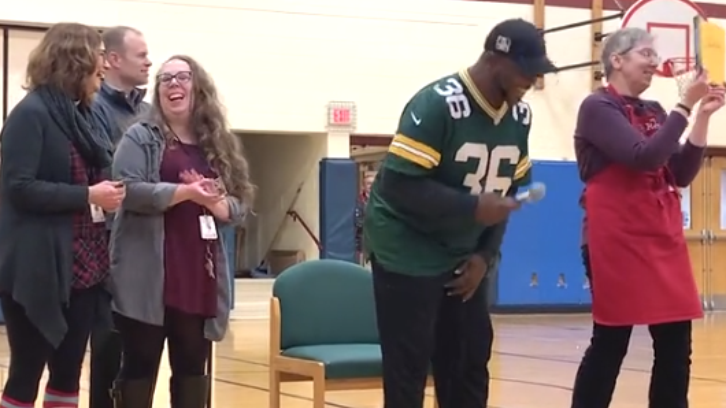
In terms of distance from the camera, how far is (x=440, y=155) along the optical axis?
3215mm

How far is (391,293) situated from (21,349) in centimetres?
105

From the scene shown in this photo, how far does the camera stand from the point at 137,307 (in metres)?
3.40

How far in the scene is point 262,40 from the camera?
12.3 meters

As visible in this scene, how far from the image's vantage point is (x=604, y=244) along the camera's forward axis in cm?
356

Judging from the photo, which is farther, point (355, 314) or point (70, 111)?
point (355, 314)

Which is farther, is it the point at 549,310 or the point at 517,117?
the point at 549,310

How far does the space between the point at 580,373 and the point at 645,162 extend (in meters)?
0.71

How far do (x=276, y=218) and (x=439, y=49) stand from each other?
2840 millimetres

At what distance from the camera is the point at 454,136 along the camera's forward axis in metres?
3.22

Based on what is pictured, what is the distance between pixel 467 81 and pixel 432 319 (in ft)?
2.27

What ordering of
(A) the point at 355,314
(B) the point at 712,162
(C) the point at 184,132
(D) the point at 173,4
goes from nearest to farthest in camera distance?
(C) the point at 184,132
(A) the point at 355,314
(D) the point at 173,4
(B) the point at 712,162

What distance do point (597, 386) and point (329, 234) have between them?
899 centimetres

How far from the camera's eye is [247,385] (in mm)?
6396

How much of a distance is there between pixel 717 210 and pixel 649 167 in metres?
11.4

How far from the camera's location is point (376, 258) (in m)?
3.32

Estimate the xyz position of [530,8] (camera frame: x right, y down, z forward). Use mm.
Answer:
(1938, -2255, 13267)

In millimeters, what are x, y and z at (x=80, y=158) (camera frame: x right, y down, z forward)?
(-819, -133, 3306)

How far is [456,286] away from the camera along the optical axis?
10.9ft

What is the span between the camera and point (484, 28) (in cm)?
1316

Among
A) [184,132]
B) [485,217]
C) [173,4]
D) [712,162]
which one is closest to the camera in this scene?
[485,217]

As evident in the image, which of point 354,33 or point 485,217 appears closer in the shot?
point 485,217

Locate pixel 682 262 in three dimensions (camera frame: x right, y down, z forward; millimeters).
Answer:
(1002, 182, 3590)
